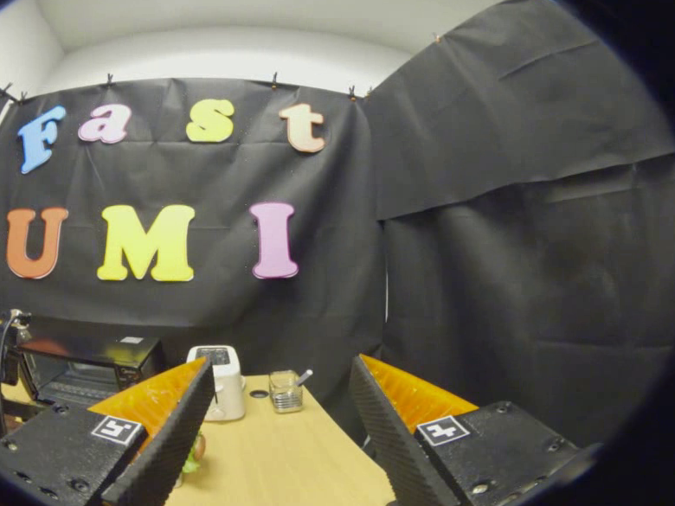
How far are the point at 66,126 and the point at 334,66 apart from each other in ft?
4.75

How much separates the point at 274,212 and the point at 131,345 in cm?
71.3

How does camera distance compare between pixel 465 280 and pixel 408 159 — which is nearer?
pixel 465 280

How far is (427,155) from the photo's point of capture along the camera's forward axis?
3.001 ft

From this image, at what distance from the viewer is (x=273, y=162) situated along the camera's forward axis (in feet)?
3.38

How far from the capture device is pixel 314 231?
1.07 meters

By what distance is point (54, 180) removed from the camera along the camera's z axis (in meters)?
0.59

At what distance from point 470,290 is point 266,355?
2.423 feet

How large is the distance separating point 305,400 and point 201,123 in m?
1.20

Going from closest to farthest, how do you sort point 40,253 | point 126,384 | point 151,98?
point 126,384 < point 40,253 < point 151,98

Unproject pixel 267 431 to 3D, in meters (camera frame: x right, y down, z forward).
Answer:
(-0.130, 0.461, 0.498)

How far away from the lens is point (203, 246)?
2.906 feet

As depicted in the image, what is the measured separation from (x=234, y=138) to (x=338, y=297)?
836 millimetres

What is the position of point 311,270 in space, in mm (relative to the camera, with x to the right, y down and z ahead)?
(-96, 75, 1053)

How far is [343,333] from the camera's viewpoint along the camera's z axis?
1.06 m

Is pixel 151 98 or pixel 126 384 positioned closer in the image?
pixel 126 384

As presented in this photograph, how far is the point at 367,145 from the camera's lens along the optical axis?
121.4 centimetres

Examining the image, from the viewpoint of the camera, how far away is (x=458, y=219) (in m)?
0.82

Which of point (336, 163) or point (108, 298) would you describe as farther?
point (336, 163)

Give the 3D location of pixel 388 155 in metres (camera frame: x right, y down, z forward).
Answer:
(0.236, -0.463, 1.109)

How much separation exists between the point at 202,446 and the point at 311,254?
0.84 meters

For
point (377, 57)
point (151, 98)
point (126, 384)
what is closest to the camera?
point (126, 384)

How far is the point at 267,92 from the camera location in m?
1.08
